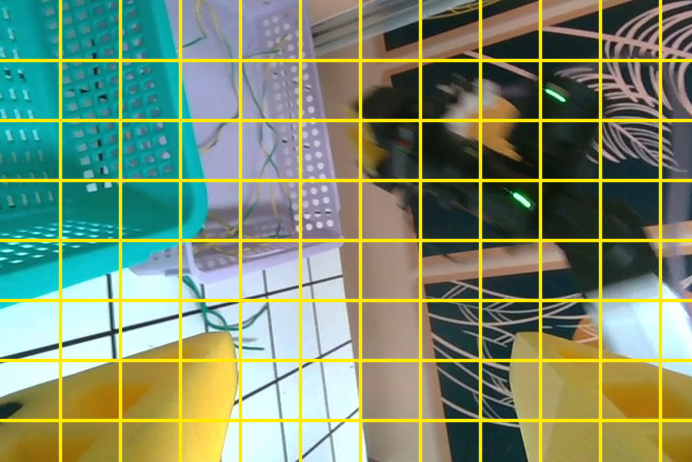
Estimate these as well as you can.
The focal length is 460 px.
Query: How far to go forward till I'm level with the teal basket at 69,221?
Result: 8.4 inches
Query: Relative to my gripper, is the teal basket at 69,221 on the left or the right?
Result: Left
